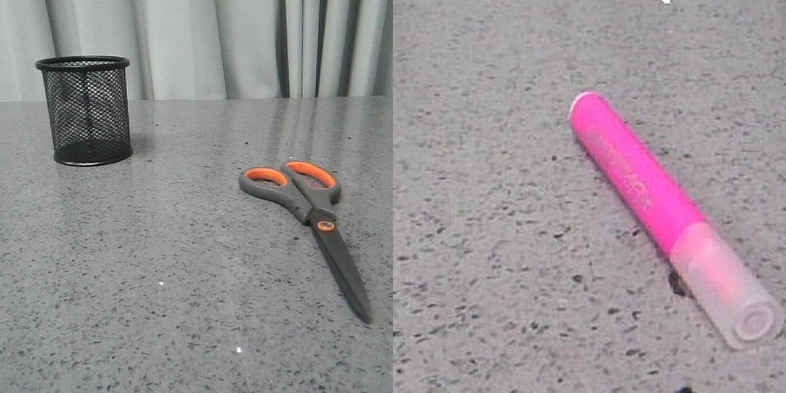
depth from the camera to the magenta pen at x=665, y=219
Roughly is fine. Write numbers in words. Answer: Twenty-three centimetres.
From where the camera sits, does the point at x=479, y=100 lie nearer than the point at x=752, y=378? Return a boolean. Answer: False
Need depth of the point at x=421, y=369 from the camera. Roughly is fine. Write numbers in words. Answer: Twenty-one centimetres.
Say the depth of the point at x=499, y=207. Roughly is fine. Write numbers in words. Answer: Twenty-seven centimetres.
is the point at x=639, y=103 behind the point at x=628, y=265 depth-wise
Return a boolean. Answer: True
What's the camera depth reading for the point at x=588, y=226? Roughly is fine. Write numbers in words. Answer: Twenty-five centimetres.
